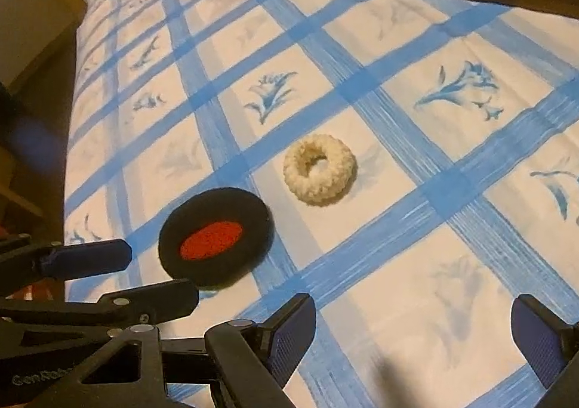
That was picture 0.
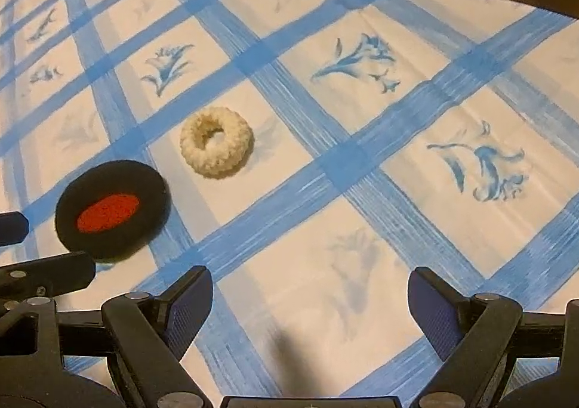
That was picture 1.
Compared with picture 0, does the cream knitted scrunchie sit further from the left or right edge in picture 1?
Right.
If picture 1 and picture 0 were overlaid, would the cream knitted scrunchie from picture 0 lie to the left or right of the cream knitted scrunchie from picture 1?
Right.
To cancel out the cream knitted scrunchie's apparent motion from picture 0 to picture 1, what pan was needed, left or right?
Left.
